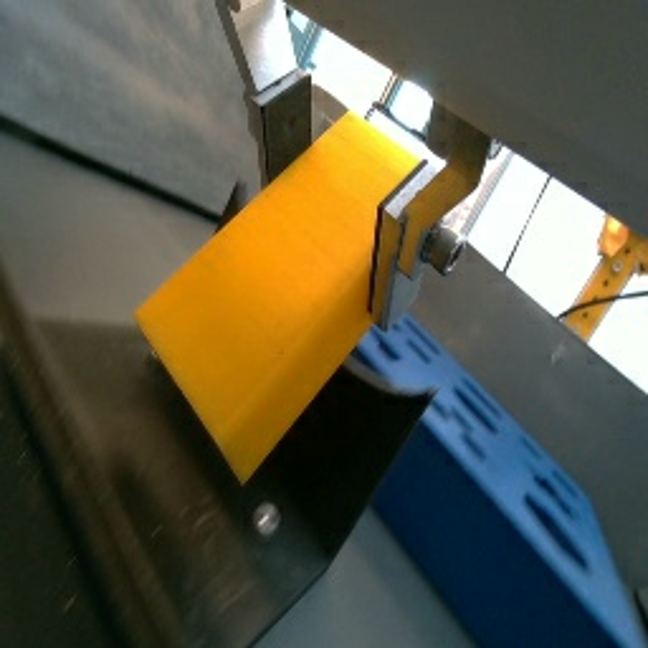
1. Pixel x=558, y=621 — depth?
approx. 17.8 centimetres
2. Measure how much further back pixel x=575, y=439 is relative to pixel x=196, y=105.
approx. 7.1 centimetres
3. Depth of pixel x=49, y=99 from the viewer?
approx. 27.8 centimetres
